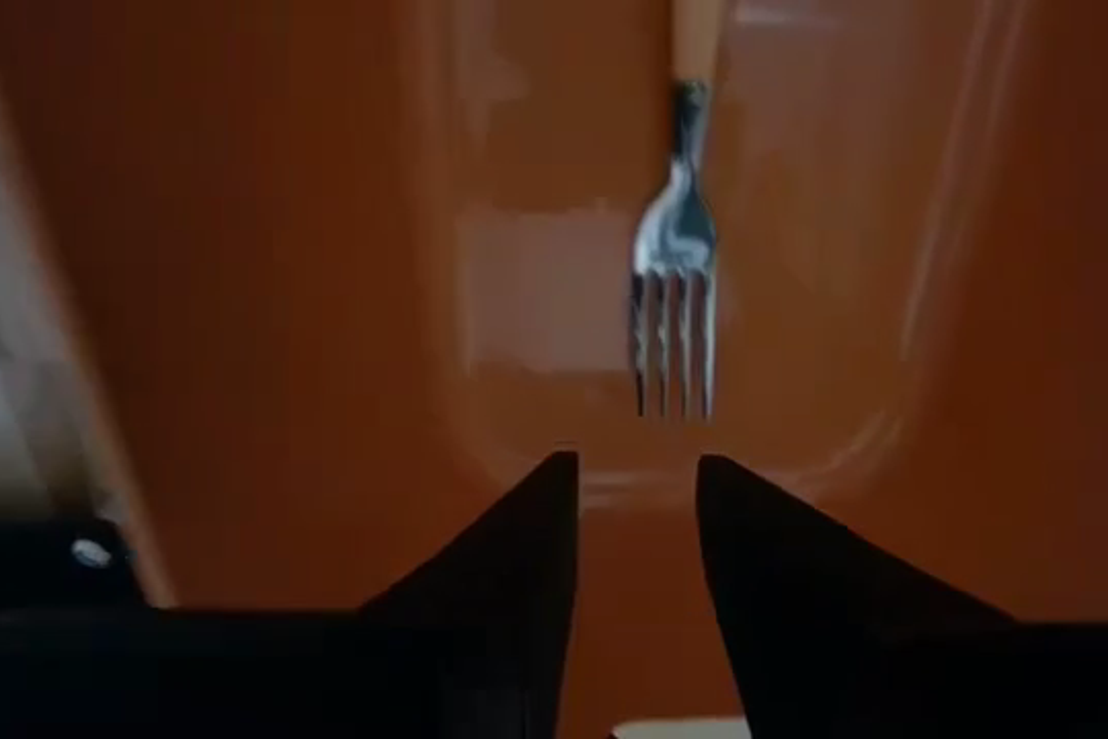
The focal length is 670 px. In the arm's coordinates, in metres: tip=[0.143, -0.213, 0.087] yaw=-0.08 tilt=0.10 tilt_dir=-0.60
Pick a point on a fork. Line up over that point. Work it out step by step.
Fork: pixel (674, 263)
Spot straight below the gripper: (595, 310)
Gap right in the picture ≈ 0.023 m
Gap up in the picture ≈ 0.014 m
Picture right, in the arm's axes = (cos(yaw), sin(yaw)) = (cos(-0.08), sin(-0.08)) = (0.997, -0.080)
Picture up, in the arm's axes = (-sin(yaw), cos(yaw)) = (0.080, 0.997)
Move = gap right × picture right + gap up × picture up = 0.023 × (0.997, -0.080) + 0.014 × (0.080, 0.997) = (0.024, 0.012) m
Target = tip + move = (0.143, -0.213) + (0.024, 0.012) = (0.167, -0.201) m
Length of the move = √(0.024² + 0.012²) = 0.027 m
Lined up to begin with (within 0.02 m)? 0.027 ≥ 0.02, so no
